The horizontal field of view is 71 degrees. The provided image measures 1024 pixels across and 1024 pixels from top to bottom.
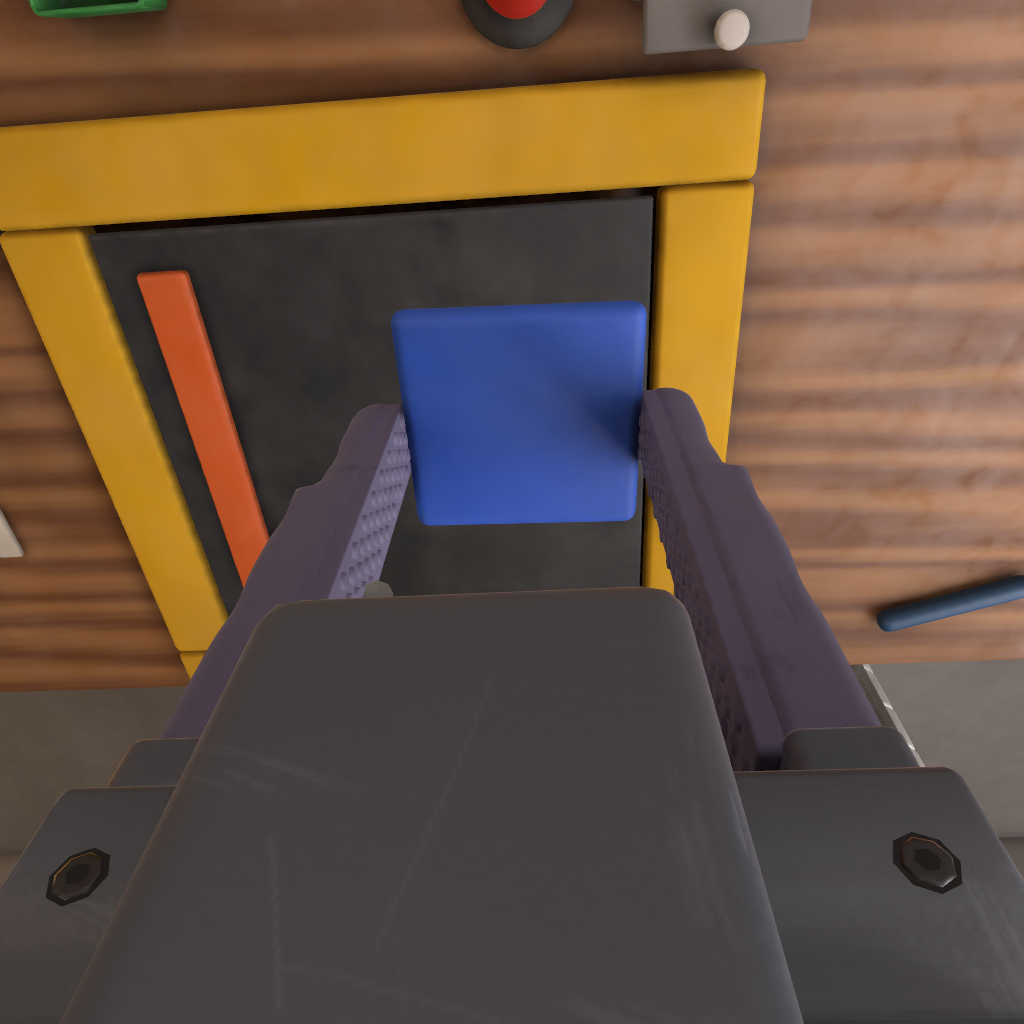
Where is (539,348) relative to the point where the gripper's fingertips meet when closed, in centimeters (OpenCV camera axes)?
(0.3, -1.5, -1.7)

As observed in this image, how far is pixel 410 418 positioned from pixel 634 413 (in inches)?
1.97

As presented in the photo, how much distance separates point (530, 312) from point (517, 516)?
0.050m

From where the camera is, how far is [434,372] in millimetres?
154

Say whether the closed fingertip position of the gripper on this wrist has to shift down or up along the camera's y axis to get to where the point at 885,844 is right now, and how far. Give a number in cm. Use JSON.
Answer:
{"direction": "down", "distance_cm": 4.5}

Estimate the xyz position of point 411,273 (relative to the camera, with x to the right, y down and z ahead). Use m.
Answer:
(-0.062, -0.147, 0.441)

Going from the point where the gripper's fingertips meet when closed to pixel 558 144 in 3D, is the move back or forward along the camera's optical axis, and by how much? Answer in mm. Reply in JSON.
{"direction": "forward", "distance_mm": 233}

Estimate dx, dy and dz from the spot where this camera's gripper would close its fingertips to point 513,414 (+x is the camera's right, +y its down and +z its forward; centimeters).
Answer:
(-0.2, -0.2, -0.8)

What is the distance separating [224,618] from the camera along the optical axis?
603mm

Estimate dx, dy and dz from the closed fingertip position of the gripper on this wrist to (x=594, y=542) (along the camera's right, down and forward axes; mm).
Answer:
(61, 43, 379)

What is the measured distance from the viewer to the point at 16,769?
1.897m

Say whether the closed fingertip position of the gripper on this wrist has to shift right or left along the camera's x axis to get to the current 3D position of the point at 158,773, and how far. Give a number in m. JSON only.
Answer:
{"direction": "left", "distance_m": 0.040}

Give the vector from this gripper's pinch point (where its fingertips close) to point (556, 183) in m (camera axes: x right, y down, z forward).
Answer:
(0.023, -0.170, 0.244)

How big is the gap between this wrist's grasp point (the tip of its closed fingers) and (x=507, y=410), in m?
0.010

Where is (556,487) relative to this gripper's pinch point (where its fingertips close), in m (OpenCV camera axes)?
(0.008, 0.014, 0.002)

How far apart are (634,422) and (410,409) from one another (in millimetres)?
50

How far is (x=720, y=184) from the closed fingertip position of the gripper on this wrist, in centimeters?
32.1

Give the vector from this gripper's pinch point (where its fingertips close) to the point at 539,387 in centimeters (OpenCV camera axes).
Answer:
(0.3, -0.8, -1.2)

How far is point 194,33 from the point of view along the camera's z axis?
15.58 inches

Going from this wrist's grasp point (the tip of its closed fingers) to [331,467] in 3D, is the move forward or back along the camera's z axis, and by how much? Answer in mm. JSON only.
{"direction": "back", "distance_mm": 27}
